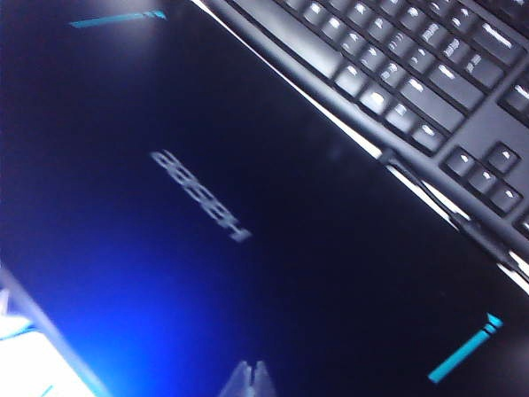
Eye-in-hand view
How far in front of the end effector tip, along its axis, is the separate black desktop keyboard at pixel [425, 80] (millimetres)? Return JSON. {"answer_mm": 236}
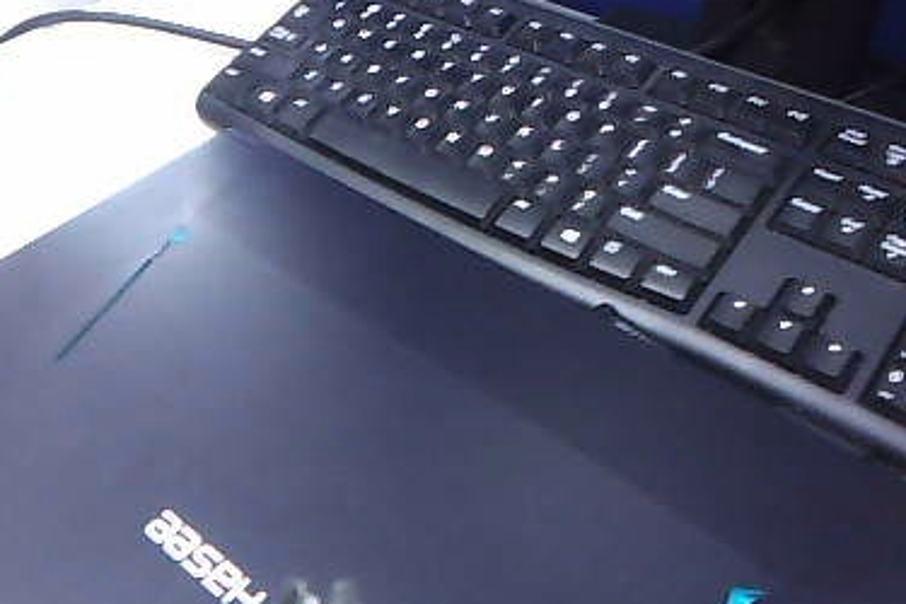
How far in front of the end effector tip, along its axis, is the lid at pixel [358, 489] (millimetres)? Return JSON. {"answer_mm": 186}
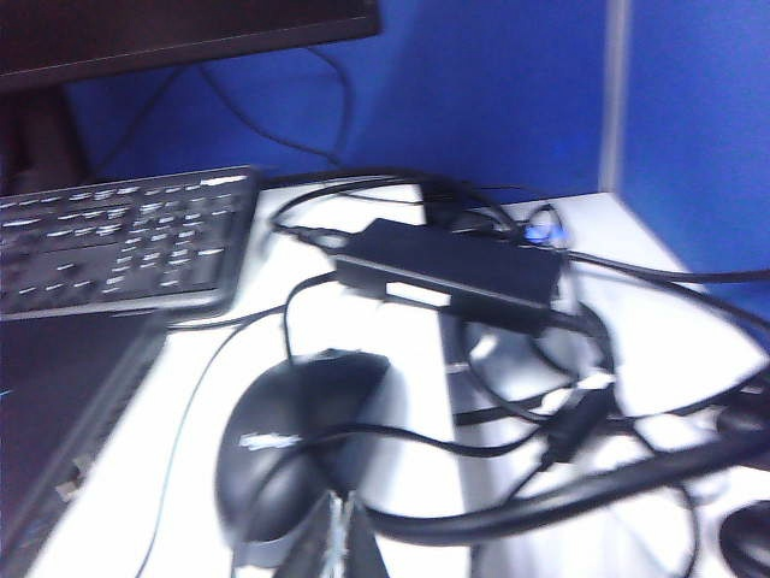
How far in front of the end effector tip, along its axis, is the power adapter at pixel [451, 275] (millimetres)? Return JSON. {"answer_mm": 201}
